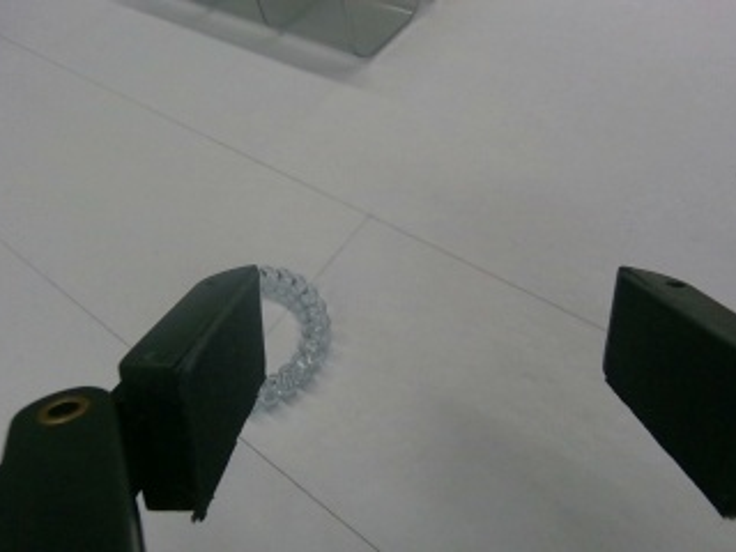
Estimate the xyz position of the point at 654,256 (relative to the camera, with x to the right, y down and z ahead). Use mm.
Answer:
(101, -7, 172)

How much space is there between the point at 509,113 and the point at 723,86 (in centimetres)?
9.3

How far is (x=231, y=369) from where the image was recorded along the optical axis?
0.084 metres

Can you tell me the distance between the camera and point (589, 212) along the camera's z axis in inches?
7.30

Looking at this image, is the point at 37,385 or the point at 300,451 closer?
the point at 300,451

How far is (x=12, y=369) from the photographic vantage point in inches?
7.38

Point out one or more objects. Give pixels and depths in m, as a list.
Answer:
- box [339, 24]: 0.241 m

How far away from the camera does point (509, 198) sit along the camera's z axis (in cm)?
19.4

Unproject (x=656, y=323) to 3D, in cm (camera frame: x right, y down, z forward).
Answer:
(5.0, 0.8, 8.3)

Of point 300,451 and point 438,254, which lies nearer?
point 300,451

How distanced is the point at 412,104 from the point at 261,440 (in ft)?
0.525

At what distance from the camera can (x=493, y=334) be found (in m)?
0.166

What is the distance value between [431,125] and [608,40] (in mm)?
101

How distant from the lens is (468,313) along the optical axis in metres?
0.171

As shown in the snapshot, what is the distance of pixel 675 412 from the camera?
0.080 m

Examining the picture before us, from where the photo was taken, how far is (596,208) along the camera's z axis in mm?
186

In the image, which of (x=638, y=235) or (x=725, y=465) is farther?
(x=638, y=235)

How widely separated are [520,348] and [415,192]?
7.8 centimetres
